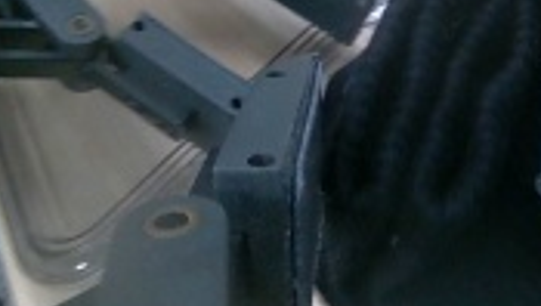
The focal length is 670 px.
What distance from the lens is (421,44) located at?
15.2 centimetres

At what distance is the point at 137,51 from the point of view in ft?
0.475

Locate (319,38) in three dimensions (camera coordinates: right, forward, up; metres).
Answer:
(0.016, 0.208, 0.036)

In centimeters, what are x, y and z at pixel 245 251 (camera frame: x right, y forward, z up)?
(-0.2, 7.6, -1.1)

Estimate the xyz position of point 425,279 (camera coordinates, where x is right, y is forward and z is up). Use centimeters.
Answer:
(3.0, 13.2, -2.5)

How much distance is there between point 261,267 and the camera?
7.7cm

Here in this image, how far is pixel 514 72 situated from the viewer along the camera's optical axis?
0.440ft

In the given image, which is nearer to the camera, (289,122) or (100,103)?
(289,122)

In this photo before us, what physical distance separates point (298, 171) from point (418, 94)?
0.079 m

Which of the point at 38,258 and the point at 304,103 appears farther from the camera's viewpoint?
the point at 38,258

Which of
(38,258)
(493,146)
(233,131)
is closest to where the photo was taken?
(233,131)

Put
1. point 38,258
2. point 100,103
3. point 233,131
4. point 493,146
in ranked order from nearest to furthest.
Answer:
point 233,131
point 493,146
point 38,258
point 100,103

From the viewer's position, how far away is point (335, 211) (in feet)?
0.505

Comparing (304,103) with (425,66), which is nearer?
(304,103)

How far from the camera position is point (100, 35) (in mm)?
145

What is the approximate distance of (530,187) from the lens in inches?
5.10

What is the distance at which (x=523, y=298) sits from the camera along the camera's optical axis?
11.3 cm

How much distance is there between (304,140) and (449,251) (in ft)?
0.203

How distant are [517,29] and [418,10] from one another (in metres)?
0.025

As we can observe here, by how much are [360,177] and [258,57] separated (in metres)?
0.081

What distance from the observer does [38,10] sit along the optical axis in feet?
0.474

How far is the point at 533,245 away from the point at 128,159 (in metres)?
0.143

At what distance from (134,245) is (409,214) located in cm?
8.3
